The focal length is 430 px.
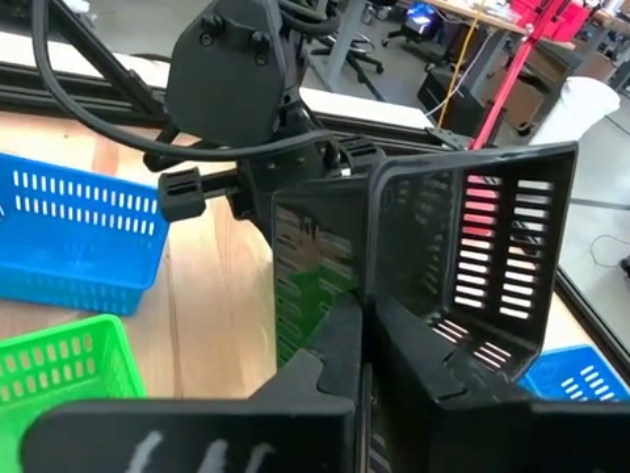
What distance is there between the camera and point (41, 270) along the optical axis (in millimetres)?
286

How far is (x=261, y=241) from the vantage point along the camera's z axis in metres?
0.448

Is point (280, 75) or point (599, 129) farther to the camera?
point (599, 129)

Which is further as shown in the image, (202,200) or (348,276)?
(202,200)

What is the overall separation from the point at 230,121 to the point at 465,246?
140 mm

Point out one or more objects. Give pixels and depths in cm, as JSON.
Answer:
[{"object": "black basket", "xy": [477, 250], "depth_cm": 21.9}]

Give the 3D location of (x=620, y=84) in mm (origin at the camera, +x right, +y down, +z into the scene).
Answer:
(2404, -1194, 3277)

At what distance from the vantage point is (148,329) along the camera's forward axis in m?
0.339

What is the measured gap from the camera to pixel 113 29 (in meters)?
2.320

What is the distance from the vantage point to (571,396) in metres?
0.425

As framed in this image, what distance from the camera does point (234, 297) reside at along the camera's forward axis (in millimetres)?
387

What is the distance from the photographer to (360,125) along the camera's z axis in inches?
26.33

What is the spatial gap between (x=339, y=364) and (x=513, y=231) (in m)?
0.171

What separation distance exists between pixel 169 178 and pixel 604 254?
2.688 metres

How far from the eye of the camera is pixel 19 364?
257 mm

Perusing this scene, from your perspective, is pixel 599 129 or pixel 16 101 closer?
pixel 16 101

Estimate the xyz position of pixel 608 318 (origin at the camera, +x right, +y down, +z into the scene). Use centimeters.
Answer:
(137.4, 38.4, 194.9)

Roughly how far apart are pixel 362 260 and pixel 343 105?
65.9 cm
